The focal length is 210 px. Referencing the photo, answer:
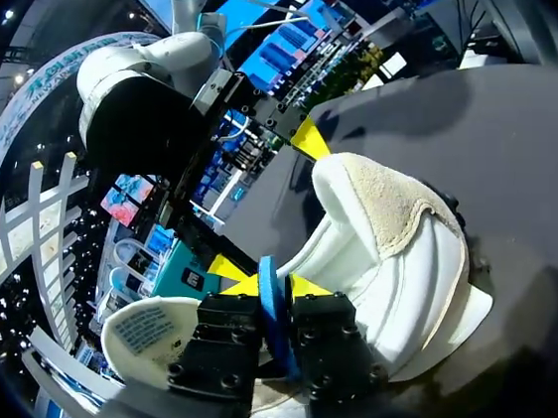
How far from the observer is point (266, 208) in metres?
0.540

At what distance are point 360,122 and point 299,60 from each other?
8.101 ft

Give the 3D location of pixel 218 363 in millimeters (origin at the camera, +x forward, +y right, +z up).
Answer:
(48, -18, -46)

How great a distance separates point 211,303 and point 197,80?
0.295m

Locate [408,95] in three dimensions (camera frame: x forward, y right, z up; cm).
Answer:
(25.1, 20.5, 17.7)

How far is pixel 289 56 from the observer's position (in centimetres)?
213.7

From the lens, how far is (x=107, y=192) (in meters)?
5.413

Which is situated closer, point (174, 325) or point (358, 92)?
point (174, 325)

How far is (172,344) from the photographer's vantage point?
0.094 meters

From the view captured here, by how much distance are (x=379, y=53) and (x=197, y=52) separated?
275.4 cm

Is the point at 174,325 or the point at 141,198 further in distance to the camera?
the point at 141,198

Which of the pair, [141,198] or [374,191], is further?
[141,198]

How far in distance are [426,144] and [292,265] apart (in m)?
0.193

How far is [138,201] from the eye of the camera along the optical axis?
5.811 metres

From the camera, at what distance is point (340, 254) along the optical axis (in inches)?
4.47

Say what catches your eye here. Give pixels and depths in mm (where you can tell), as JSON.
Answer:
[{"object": "shoe", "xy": [402, 248], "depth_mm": 58}, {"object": "blue-edged insole", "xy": [270, 303]}]

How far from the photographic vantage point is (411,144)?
202mm

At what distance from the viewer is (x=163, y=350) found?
9.0 centimetres
